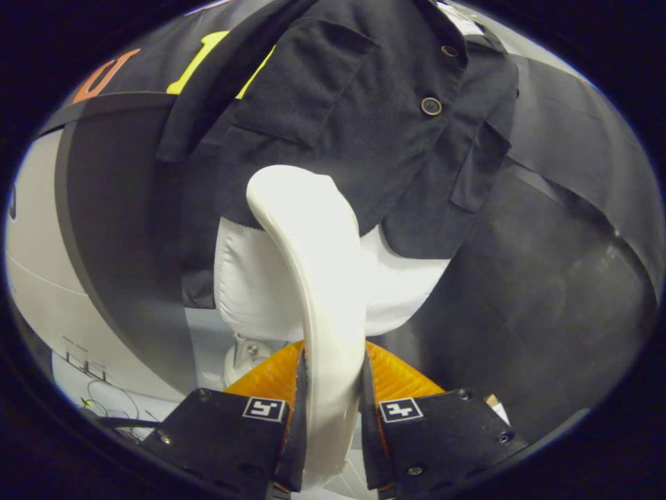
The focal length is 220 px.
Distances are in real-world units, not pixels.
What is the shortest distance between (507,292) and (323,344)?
0.528 m

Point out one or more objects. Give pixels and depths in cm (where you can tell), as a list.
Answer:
- garment steamer [319,278]
- white padded form [249,285]
- dark shirt [368,118]: 17.2 cm

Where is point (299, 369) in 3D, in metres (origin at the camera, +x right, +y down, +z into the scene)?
(-0.017, 0.065, 0.092)

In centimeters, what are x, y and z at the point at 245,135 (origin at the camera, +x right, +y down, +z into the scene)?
(-7.4, -11.1, 15.4)

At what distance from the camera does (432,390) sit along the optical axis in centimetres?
7.0

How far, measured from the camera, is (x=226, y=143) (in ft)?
0.509

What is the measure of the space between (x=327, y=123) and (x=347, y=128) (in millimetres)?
19

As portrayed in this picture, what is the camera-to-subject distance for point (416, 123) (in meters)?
0.183

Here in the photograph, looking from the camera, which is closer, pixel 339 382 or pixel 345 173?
pixel 339 382

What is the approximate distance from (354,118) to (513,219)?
495 millimetres

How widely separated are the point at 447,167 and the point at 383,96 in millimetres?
131

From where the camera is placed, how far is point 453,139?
0.209 meters

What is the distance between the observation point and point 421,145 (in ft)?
0.679

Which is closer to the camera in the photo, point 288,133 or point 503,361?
point 288,133

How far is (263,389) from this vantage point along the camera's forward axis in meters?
0.074

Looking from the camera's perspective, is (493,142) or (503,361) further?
(503,361)

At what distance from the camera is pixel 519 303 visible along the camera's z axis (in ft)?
1.221

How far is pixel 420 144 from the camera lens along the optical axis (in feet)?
0.676
